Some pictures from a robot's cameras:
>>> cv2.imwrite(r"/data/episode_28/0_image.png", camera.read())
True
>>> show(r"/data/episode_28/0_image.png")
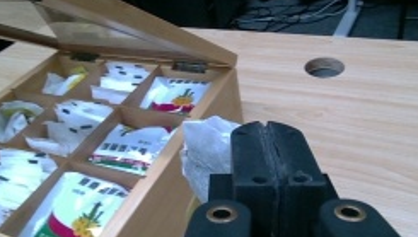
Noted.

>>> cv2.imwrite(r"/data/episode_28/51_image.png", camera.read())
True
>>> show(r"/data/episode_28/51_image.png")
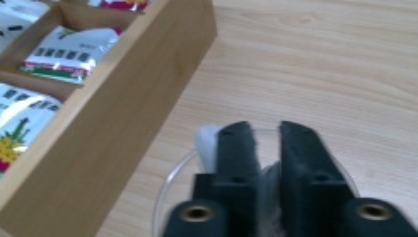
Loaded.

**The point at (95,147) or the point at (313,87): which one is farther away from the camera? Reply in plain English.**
The point at (313,87) is the farther one.

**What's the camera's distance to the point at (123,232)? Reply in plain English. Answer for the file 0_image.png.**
The point at (123,232) sits about 0.228m away.

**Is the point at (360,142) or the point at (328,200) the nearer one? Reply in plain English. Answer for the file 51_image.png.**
The point at (328,200) is closest.

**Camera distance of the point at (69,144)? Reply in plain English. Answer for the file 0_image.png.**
Maybe 0.311m.

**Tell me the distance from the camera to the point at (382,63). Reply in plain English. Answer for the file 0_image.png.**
I'd say 0.448m.

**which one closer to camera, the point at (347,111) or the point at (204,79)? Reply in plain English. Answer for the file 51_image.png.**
The point at (347,111) is nearer the lens.

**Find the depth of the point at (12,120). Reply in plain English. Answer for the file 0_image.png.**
0.347m.

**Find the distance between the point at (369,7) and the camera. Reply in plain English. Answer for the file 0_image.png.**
It's about 2.042m away.

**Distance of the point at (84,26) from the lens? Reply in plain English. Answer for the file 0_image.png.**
About 0.256m from the camera.

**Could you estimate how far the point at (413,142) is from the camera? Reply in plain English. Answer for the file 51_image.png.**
That's 0.237m.

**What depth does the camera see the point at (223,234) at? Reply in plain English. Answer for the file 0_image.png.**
0.065m or so.

